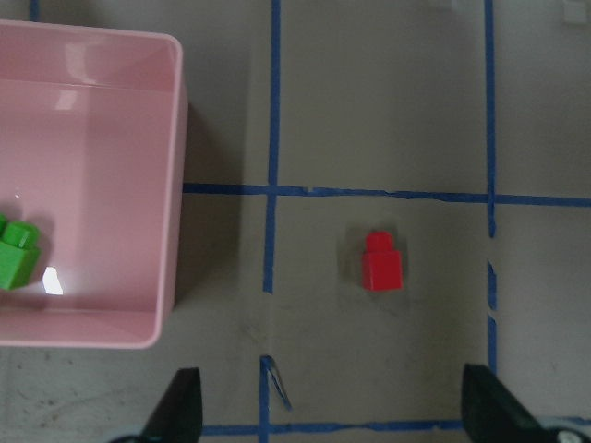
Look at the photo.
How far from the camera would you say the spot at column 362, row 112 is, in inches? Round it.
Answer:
18 inches
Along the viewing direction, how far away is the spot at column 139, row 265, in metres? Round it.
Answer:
0.42 metres
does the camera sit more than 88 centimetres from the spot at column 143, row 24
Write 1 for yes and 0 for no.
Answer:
0
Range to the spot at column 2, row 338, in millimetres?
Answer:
311 millimetres
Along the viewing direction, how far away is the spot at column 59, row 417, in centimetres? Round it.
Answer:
40 centimetres
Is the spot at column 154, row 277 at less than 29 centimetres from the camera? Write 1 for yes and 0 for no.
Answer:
0
